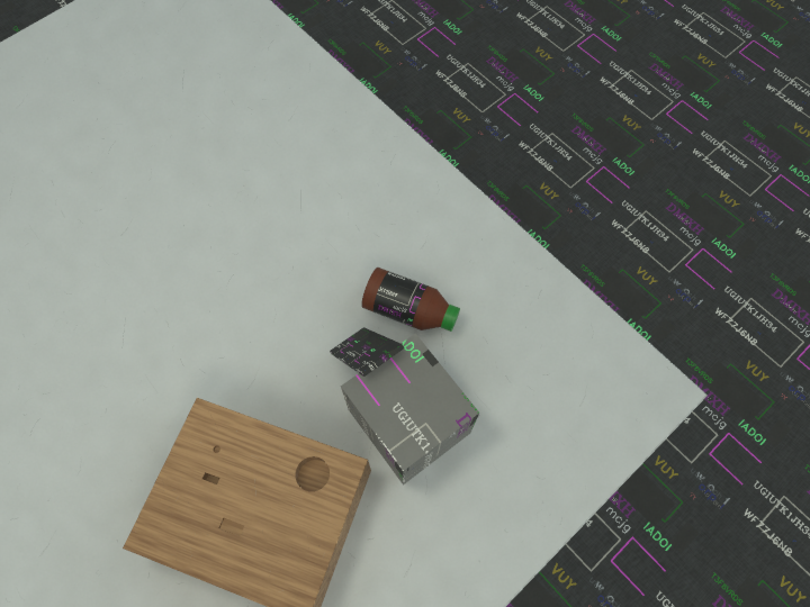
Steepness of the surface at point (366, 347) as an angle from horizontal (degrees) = 56
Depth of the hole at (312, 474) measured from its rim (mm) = 19
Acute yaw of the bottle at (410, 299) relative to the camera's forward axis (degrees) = 68
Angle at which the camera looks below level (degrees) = 67
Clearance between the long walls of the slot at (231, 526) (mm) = 11
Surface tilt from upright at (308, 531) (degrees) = 90
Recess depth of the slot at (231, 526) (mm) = 4
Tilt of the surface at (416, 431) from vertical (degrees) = 90
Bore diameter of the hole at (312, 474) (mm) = 35
